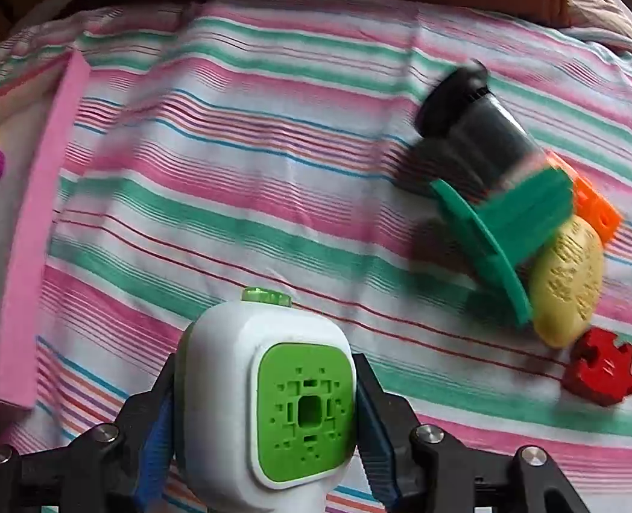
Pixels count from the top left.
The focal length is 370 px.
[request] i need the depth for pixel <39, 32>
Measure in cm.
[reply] 35.4 centimetres.
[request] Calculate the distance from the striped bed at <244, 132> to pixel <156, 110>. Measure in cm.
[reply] 6.3 centimetres.
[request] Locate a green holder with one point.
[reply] <509, 222>
